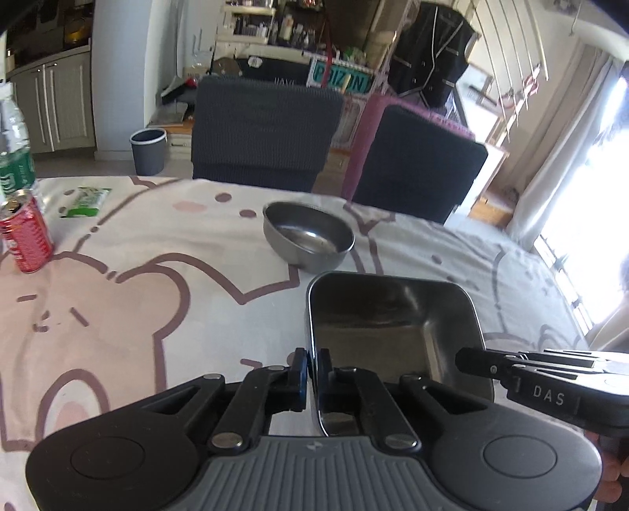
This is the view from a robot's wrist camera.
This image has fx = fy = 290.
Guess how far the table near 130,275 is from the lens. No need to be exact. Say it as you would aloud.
eleven inches
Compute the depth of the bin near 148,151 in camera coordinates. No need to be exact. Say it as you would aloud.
fifty-six inches
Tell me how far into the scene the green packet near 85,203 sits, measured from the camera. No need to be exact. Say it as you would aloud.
thirteen inches
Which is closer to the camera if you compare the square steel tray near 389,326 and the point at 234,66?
the square steel tray near 389,326
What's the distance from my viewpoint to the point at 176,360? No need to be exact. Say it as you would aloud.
ten inches
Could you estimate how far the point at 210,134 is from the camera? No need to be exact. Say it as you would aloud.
twenty-six inches
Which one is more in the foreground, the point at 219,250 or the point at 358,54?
the point at 219,250
